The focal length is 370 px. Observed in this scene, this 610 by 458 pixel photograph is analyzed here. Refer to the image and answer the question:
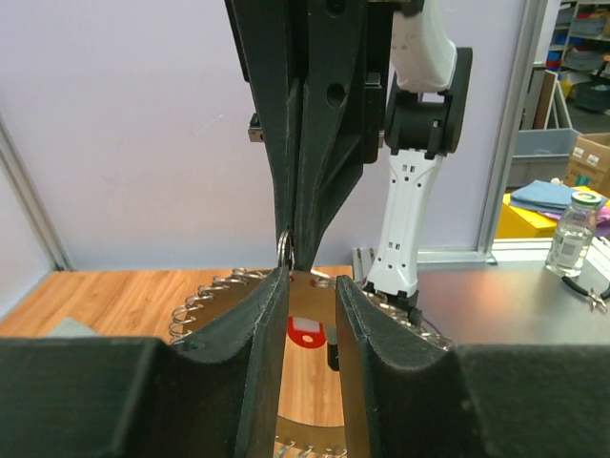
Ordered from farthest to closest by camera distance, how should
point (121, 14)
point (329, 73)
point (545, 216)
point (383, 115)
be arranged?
point (545, 216), point (121, 14), point (383, 115), point (329, 73)

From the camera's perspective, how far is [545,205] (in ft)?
3.964

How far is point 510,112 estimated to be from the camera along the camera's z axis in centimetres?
69.3

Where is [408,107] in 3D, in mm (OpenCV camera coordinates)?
(125, -160, 476)

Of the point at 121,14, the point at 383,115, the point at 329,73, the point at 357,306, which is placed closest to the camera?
the point at 357,306

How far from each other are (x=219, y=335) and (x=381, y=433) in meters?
0.039

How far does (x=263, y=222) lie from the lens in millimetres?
854

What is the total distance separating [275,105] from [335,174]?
52 millimetres

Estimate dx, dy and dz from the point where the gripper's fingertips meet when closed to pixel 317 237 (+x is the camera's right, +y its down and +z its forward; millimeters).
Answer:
(4, -16, 30)

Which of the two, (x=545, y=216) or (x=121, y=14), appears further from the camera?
(x=545, y=216)

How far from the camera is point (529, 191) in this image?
1283 millimetres

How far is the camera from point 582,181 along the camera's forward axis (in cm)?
145.9

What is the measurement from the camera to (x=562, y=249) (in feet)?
2.416

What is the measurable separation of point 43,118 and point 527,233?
1.314 metres

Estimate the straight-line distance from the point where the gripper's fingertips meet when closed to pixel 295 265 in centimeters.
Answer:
2.2

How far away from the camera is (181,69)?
693mm

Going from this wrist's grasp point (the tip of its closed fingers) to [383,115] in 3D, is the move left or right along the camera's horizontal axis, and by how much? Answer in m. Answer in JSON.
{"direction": "right", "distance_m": 0.040}

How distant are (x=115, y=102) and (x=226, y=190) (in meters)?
0.274

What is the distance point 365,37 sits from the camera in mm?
153

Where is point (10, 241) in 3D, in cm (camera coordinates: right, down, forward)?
(-65.0, 2.1, 79.4)

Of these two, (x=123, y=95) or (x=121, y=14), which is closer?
(x=121, y=14)

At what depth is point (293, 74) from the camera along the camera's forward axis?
0.161m

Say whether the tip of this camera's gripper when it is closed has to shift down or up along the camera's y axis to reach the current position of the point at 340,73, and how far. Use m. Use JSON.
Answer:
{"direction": "up", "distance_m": 0.084}

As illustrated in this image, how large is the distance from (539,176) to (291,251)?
7.388 feet

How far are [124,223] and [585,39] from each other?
19.280 ft

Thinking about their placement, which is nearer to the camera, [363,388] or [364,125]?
[363,388]

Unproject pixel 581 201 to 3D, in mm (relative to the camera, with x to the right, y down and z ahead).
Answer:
(512, -58, 695)
